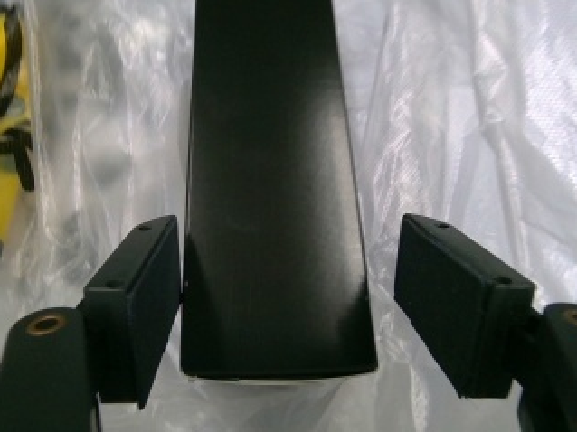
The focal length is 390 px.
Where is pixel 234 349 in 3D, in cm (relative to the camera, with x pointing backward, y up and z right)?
(-8.9, -3.1, -1.3)

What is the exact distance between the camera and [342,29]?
196mm

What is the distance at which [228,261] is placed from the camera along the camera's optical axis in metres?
0.09

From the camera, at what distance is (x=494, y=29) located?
18.6 centimetres

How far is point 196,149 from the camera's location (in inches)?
4.18

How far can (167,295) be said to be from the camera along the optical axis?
0.262 ft

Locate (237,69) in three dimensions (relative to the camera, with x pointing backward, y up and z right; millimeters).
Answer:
(-124, 47, -16)

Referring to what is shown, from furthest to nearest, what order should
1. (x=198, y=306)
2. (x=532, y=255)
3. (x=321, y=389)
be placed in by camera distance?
1. (x=532, y=255)
2. (x=321, y=389)
3. (x=198, y=306)

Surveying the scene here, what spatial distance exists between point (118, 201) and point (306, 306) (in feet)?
0.31

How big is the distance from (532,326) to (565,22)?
0.19 m

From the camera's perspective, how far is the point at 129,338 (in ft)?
0.21

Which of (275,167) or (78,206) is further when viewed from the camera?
(78,206)

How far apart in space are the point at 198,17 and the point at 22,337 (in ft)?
0.38

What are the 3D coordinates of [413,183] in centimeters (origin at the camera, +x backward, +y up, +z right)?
(-16.2, 1.3, 4.9)

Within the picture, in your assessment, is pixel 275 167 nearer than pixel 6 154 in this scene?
Yes

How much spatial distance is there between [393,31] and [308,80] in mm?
86

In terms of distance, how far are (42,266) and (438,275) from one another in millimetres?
128

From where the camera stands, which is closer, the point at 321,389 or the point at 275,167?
the point at 275,167

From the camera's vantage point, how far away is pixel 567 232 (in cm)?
17.4

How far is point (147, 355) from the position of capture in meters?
0.07

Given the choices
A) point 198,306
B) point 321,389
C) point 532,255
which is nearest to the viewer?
point 198,306

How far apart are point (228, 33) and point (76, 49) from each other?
66 mm

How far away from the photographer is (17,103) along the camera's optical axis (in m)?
0.15
